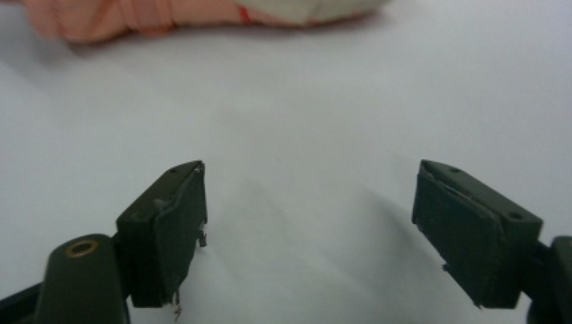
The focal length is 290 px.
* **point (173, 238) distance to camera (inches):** 2.8
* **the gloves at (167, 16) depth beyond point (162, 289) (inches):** 3.8
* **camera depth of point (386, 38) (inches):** 7.1
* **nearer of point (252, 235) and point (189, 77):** point (252, 235)
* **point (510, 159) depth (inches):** 5.8
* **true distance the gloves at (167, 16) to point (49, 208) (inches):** 4.5
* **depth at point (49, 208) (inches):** 4.7
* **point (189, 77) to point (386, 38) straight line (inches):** 4.8
